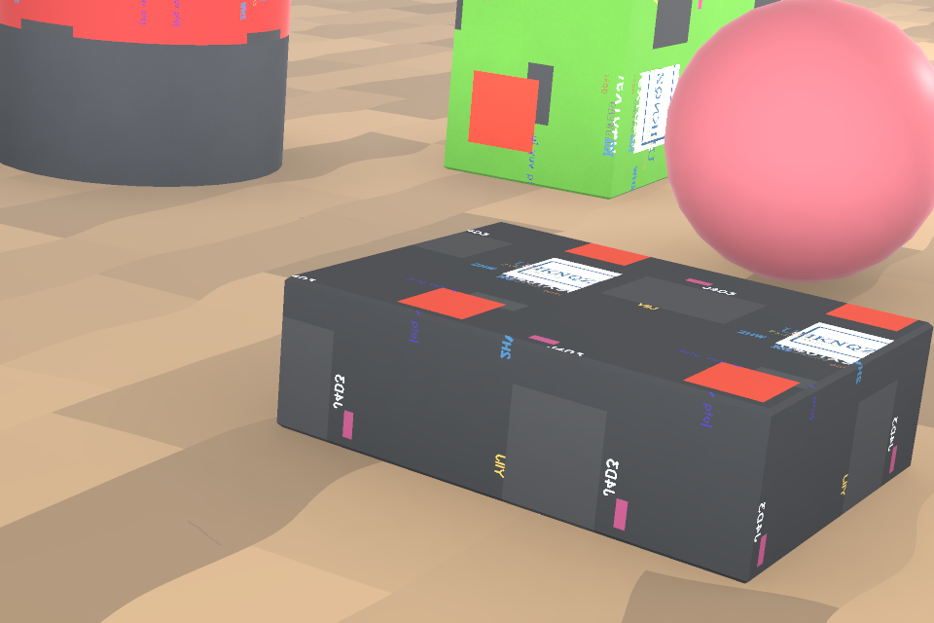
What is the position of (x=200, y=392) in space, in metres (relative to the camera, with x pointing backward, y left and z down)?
(-0.319, 0.050, 0.015)

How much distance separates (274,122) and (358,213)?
5.4 centimetres

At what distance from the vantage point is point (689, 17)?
1.777ft

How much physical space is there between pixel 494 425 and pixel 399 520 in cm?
2.2

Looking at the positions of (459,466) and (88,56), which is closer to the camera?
(459,466)

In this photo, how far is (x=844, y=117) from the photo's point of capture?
15.58 inches

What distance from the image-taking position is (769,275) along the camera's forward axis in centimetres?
42.8

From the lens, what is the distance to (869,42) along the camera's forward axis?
40.4 cm

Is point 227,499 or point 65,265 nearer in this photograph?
point 227,499

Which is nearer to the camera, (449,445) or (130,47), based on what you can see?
(449,445)

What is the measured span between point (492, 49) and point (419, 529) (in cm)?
28.0

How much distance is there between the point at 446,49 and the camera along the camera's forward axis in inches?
32.04

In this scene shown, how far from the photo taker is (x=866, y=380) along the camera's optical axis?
0.28m

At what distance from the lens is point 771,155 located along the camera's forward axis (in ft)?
1.31

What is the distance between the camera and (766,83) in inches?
15.79

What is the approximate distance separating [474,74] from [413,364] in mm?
256

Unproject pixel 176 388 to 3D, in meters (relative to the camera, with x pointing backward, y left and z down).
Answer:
(-0.320, 0.054, 0.014)
